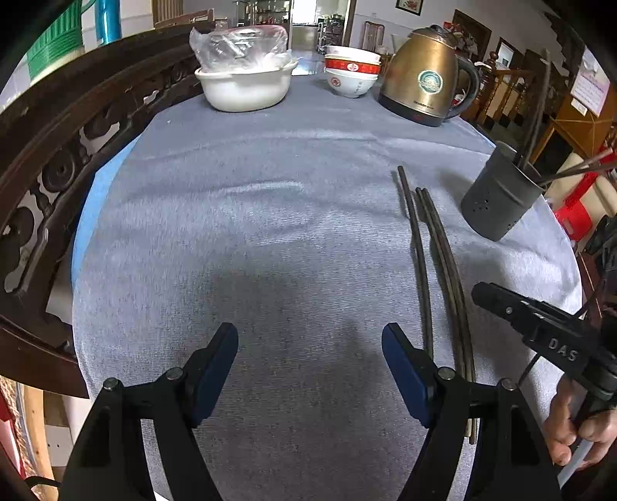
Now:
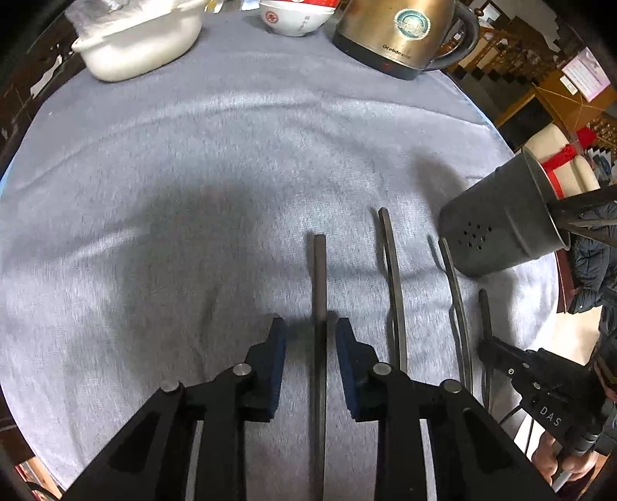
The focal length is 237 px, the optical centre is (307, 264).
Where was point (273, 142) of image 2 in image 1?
[353, 157]
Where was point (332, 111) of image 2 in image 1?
[385, 144]
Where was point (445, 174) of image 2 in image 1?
[464, 182]
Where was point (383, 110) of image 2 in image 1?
[417, 145]
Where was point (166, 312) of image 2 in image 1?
[294, 224]
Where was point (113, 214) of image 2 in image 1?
[254, 177]
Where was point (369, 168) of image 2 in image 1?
[411, 174]
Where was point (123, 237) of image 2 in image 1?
[263, 188]
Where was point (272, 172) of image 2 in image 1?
[355, 170]
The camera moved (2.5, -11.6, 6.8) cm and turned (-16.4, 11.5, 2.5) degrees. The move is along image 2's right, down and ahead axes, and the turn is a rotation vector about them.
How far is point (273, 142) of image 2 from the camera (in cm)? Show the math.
Same point in image 1: (353, 157)
Lens distortion: too large to triangulate
Estimated depth ≈ 16.0 cm
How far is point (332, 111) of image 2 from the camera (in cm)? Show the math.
Same point in image 1: (385, 144)
Lens distortion: too large to triangulate
Estimated depth ≈ 18.6 cm
